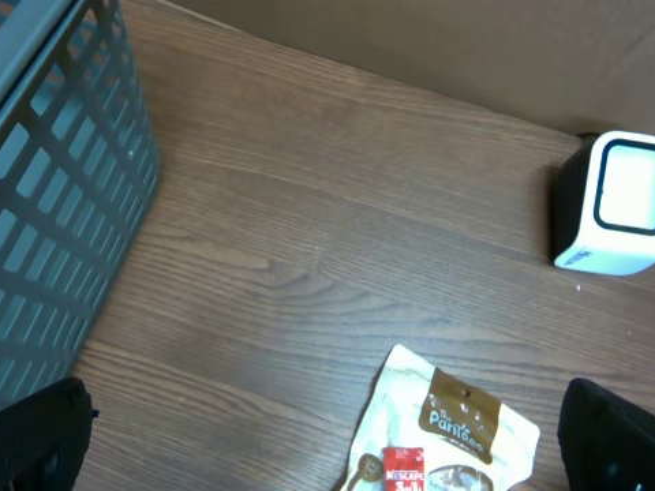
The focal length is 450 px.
Tell me whether the basket at (19, 149) sits left of the fingers. (Y/N) Y
How deep is the basket at (19, 149) relative to the fingertips, in the gripper's pointing direction? 138 millimetres
Does pointing the jaws straight at the basket at (19, 149) require an upward or a downward shift in the gripper camera image? up
